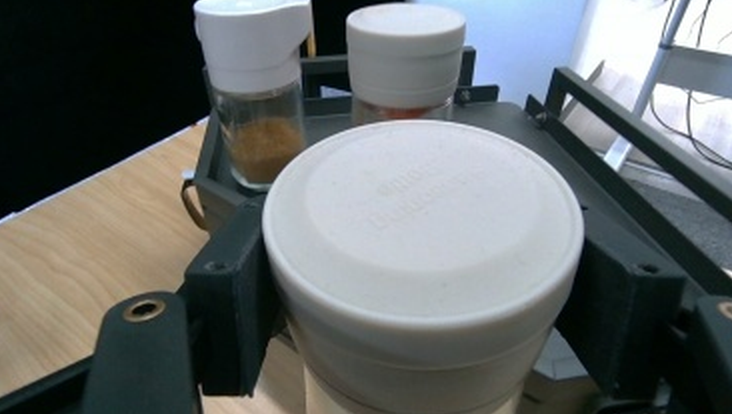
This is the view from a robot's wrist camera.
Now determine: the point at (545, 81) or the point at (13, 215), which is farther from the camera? The point at (545, 81) is deeper.
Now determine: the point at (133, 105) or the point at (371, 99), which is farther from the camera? The point at (133, 105) is deeper.
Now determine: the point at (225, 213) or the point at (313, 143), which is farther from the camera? The point at (313, 143) is deeper.
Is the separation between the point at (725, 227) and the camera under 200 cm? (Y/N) Y
